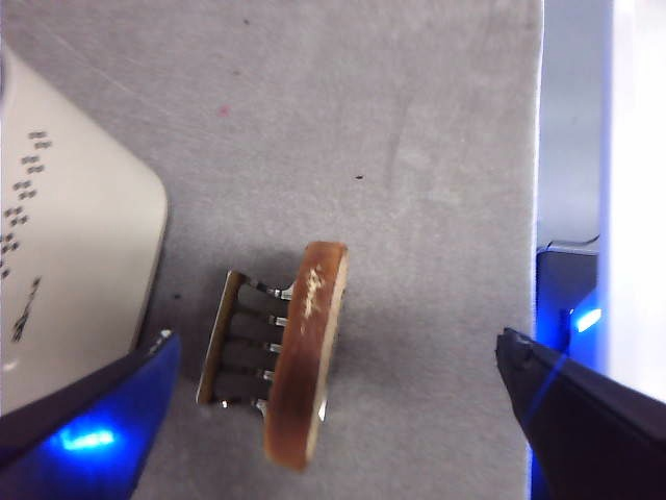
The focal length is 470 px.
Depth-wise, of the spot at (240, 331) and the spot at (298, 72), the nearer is the spot at (240, 331).
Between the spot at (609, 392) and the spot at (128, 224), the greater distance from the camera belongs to the spot at (128, 224).
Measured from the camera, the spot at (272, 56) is 16.2 in away.
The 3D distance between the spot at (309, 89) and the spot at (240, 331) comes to 8.1 in.
